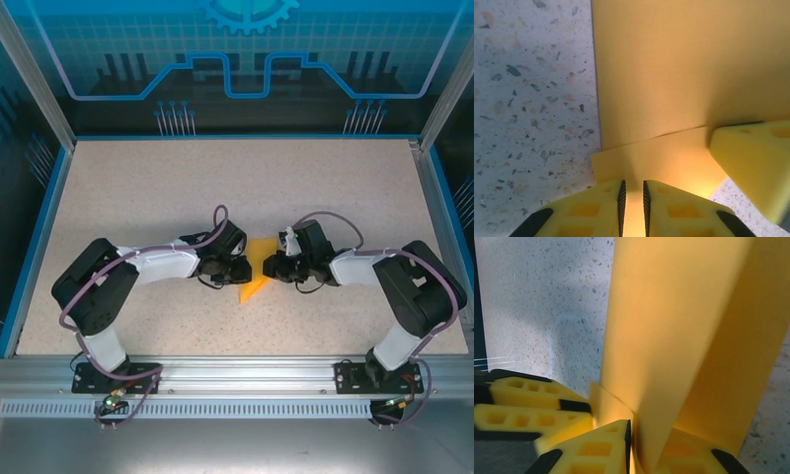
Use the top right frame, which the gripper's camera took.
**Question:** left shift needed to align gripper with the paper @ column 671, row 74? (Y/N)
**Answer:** N

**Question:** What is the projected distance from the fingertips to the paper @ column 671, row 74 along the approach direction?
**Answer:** About 28 mm along the axis.

